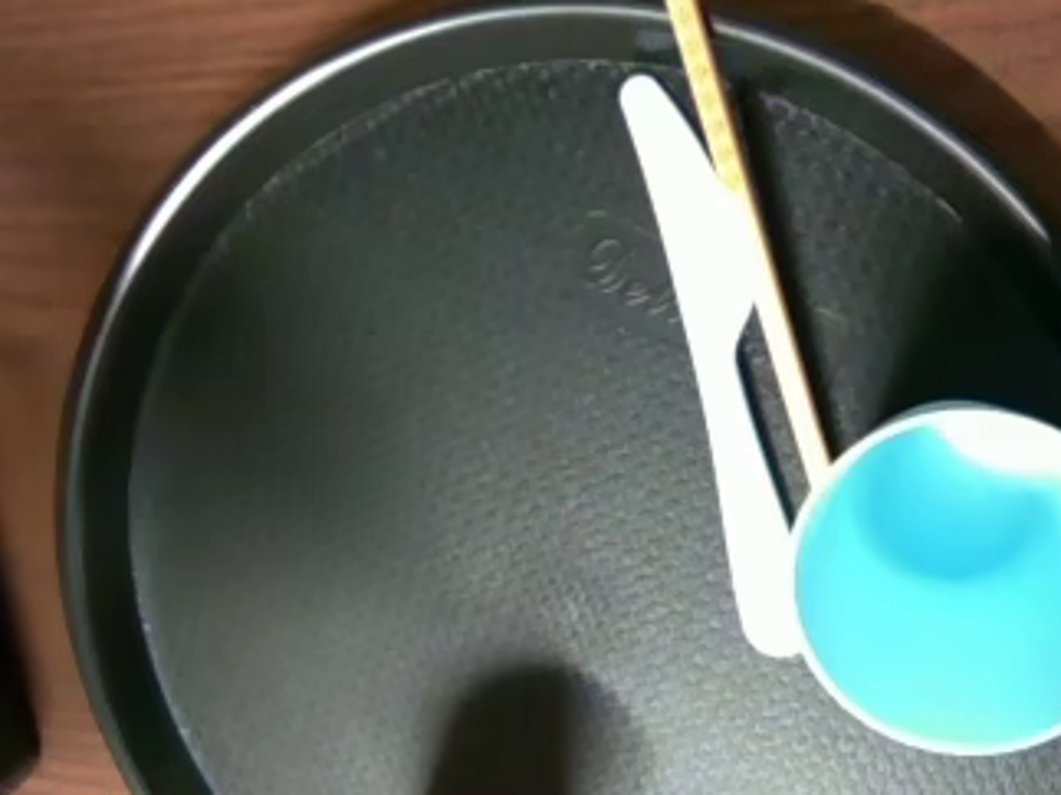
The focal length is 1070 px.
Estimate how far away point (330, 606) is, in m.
0.368
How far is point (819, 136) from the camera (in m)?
0.292
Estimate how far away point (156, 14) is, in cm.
33.8
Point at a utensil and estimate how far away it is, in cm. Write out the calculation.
Location: (691, 208)
Edges: (666, 93), (794, 654)
Apparent size = √((794 - 666)² + (654 - 93)²) = 575 px
Actual size ≈ 16.7 cm
Depth = focal length × actual size / apparent size = 1070 × 16.7 / 575 = 31.1 cm
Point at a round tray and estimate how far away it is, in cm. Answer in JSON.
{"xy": [392, 556], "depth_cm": 35.7}
